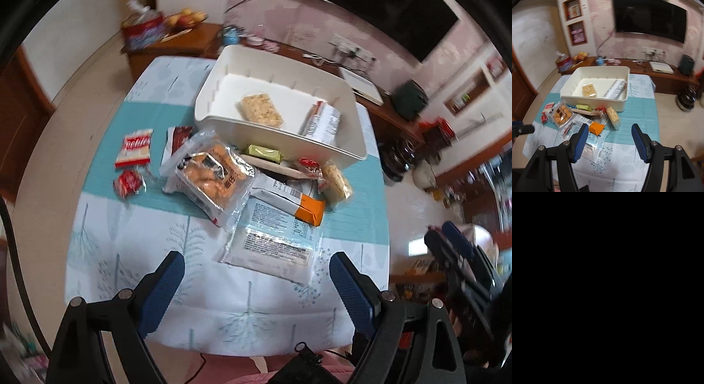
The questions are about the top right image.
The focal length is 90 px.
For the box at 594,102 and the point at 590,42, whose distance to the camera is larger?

The point at 590,42

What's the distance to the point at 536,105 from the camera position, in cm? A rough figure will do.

About 145 centimeters

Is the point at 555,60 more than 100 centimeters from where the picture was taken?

Yes

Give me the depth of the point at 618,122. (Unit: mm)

About 298 millimeters

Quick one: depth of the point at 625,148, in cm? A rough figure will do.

About 27 centimeters

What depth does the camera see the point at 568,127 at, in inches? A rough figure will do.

About 12 inches

